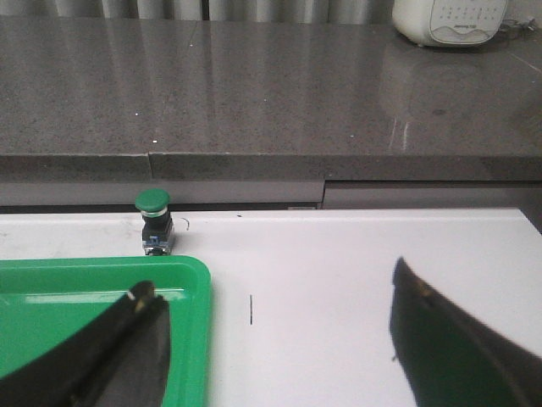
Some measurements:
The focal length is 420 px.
width (the green button located at (153,199)) ... 0.036 m
camera-to-green button located at (153,199) distance ... 0.473 m
